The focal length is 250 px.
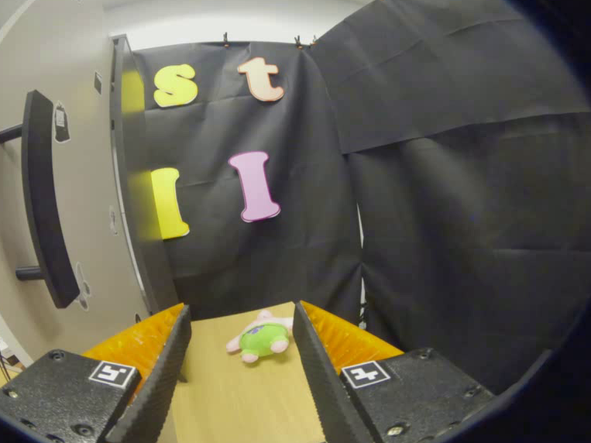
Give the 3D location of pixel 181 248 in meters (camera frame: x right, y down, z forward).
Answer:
(-0.421, 0.122, 0.853)

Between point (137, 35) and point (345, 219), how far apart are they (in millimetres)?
1491

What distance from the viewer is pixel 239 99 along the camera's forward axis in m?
0.90

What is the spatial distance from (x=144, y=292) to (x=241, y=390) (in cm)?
37.9

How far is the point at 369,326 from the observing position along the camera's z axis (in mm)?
1089

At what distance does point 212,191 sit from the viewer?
0.88m

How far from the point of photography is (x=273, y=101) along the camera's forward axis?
93.4cm

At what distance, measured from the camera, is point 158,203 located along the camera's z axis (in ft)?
2.69

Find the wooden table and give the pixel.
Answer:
[238,415]

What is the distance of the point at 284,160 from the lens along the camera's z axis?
0.95m

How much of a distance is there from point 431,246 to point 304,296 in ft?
1.89

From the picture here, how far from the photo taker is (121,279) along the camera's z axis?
0.29 m

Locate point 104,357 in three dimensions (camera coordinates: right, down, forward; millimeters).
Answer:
(-72, 66, 64)

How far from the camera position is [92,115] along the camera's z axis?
0.23 meters

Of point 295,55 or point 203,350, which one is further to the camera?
point 295,55

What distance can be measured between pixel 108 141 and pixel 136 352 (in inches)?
15.40

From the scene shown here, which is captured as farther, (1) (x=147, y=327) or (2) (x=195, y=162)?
(2) (x=195, y=162)

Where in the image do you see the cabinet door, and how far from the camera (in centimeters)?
[84, 182], 21.4 centimeters
